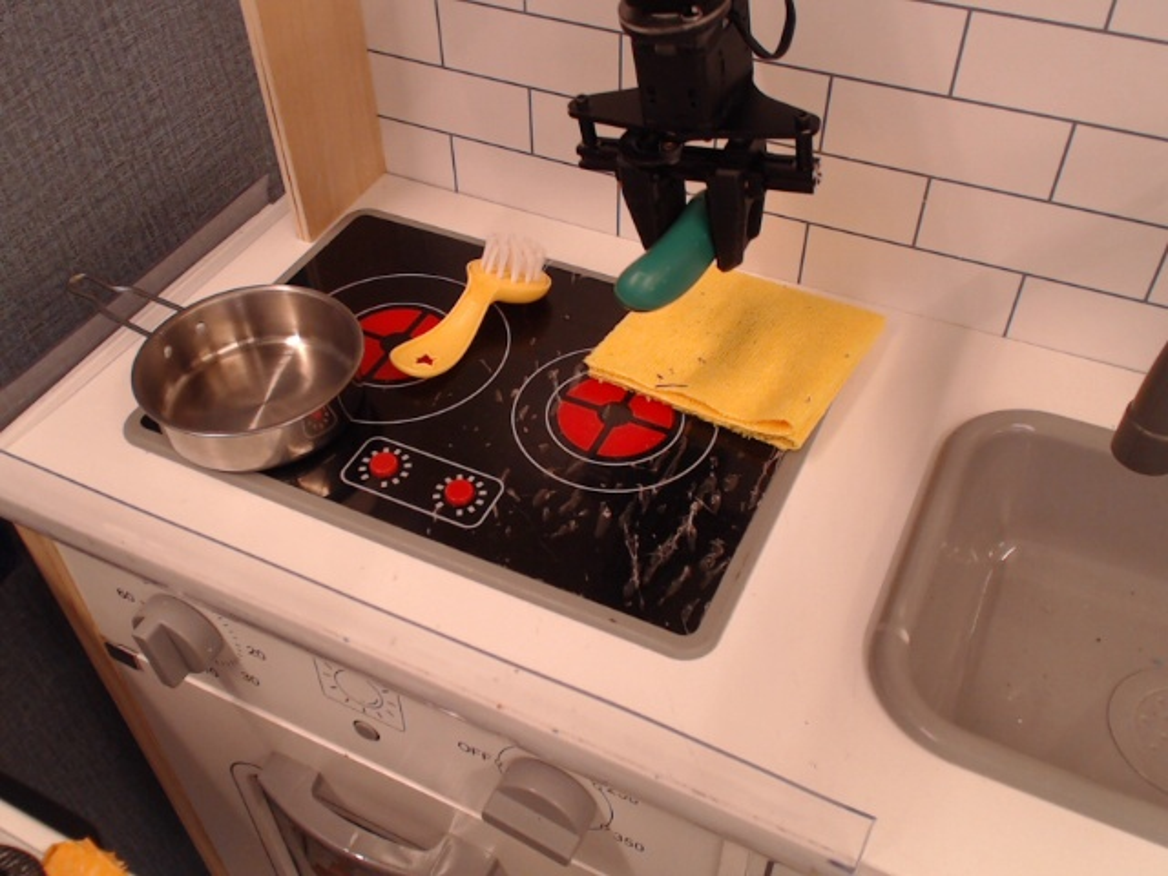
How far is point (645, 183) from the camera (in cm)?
44.7
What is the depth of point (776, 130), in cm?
41.2
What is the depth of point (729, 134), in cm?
41.7
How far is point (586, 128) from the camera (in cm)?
45.5
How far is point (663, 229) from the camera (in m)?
0.47
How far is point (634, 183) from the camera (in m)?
0.45
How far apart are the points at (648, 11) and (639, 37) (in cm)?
1.0
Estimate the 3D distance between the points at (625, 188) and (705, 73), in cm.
6.6
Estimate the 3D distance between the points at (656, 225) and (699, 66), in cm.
7.8
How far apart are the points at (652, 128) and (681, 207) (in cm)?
5.7
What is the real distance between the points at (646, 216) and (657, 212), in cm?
0.5
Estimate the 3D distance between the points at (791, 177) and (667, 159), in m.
0.05
